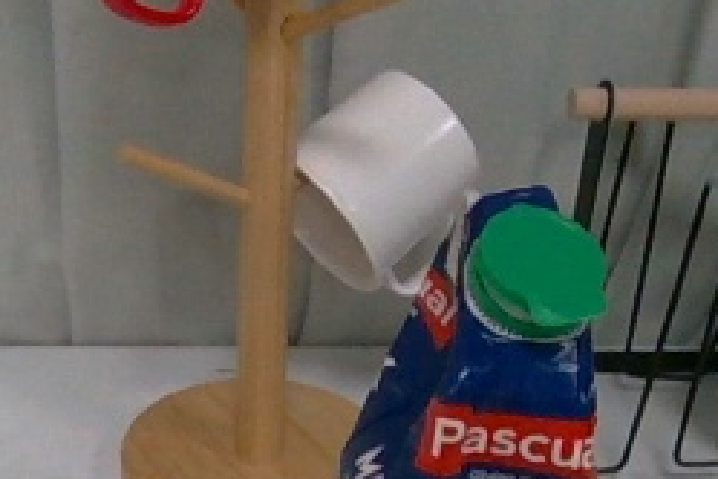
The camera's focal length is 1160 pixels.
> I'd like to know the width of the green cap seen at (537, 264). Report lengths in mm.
approx. 31 mm
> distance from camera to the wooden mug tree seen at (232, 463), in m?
approx. 0.523 m
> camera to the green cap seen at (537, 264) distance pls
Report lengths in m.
approx. 0.265 m
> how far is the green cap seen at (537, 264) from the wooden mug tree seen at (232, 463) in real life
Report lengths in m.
approx. 0.276 m
